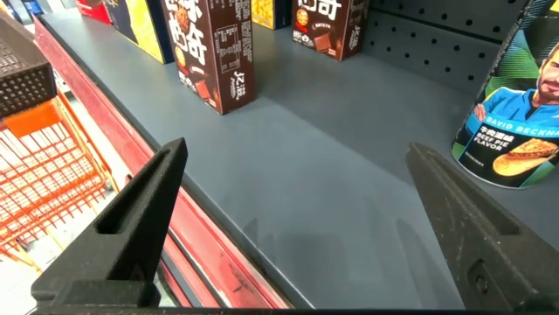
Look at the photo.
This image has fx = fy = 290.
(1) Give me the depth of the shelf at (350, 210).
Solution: 21.4 cm
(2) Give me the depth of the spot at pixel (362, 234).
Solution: 20.0 cm
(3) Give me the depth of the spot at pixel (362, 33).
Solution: 43.4 cm
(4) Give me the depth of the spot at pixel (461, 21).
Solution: 34.1 cm
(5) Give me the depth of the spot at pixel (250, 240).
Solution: 19.8 cm
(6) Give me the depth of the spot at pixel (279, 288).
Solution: 17.9 cm
